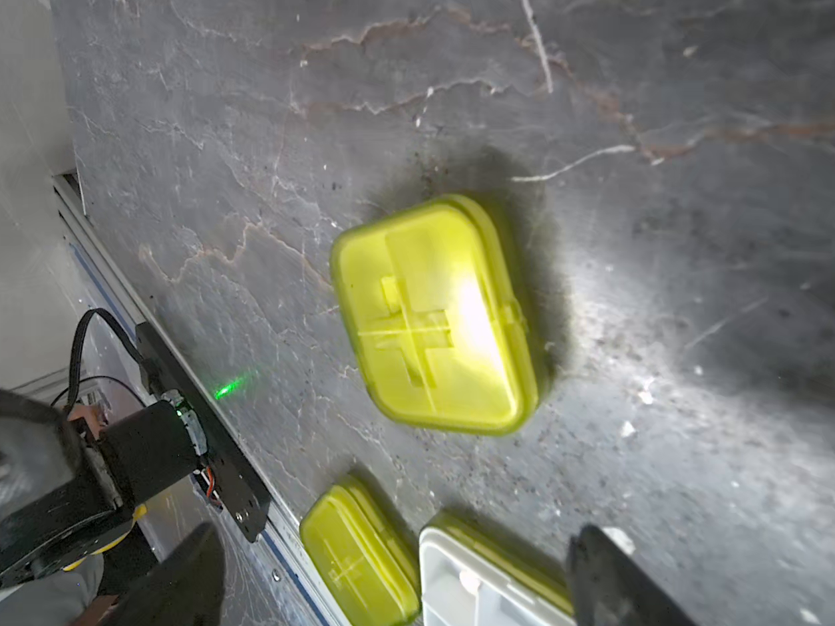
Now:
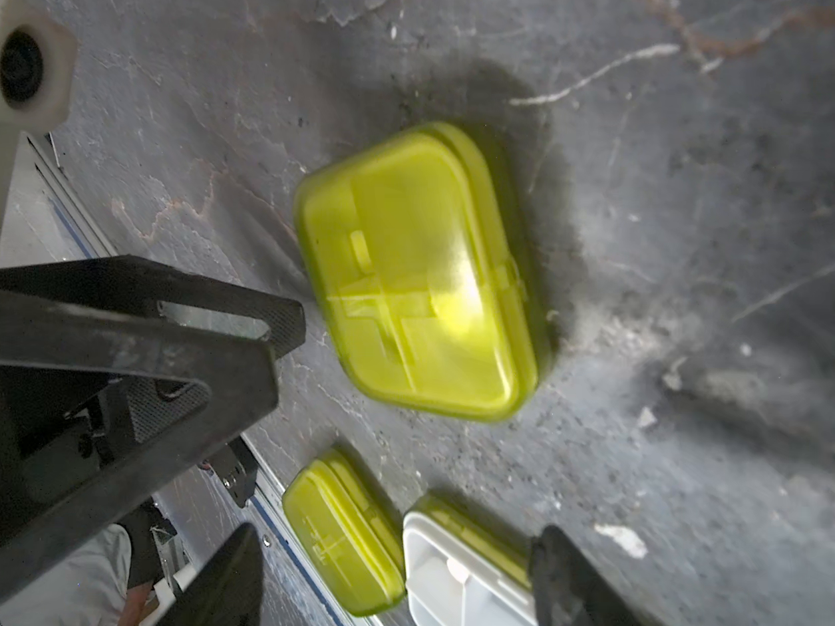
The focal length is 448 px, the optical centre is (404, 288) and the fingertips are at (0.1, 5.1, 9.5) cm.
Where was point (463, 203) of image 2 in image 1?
[477, 255]
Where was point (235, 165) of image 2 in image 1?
[269, 219]
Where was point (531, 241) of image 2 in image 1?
[530, 286]
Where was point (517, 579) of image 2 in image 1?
[527, 584]
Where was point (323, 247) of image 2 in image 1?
[356, 290]
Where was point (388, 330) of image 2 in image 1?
[412, 359]
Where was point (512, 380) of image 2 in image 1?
[518, 399]
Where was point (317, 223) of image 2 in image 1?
[351, 270]
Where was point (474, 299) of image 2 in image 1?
[486, 332]
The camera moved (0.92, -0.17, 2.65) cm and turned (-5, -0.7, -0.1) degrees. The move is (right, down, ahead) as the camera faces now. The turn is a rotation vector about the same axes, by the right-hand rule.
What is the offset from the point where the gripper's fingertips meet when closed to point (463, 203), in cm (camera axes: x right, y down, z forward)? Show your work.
Match in image 1: (477, 255)
Lens distortion: small
Corrected for the turn = (477, 255) rotated by (5, 0.7, 0.1) degrees = (484, 215)
Parallax in x = 484 - 463 = 21 px
Pixels from centre = 484 - 404 = 80 px
Depth = (focal length * move right - pixels from centre * move ahead) / parallax = (448 * 0.92 - 80 * 2.65) / 21 = (412.16 - 212) / 21 = 200.16 / 21 = 9.5 cm
Right of the camera = (x - centre x) * depth / focal length = (463 - 404) * 9.5 / 448 = 1.3 cm
Down from the camera = (y - centre y) * depth / focal length = (203 - 288) * 9.5 / 448 = -1.8 cm
From the fingertips = (right, down, depth) - fingertips = (1.3, -1.8, 9.5) - (0.1, 5.1, 9.5) = (1.2, -6.9, 0.0) cm
Would the fingertips close on that exact spot? no
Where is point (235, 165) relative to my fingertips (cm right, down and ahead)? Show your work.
Match in image 1: (269, 219)
Lens distortion: small
Corrected for the turn = (269, 219) rotated by (5, 0.7, 0.1) degrees = (273, 178)
Parallax in x = 273 - 235 = 38 px
Pixels from centre = 273 - 404 = -131 px
Depth = (focal length * move right - pixels from centre * move ahead) / parallax = (448 * 0.92 - (-131) * 2.65) / 38 = (412.16 - (-347.15)) / 38 = 759.31 / 38 = 20.0 cm
Right of the camera ~ -7.6 cm
Down from the camera ~ -5.1 cm
From the fingertips = (right, down, depth) - fingertips = (-7.6, -5.1, 20.0) - (0.1, 5.1, 9.5) = (-7.7, -10.2, 10.5) cm
Would the fingertips close on that exact spot? no
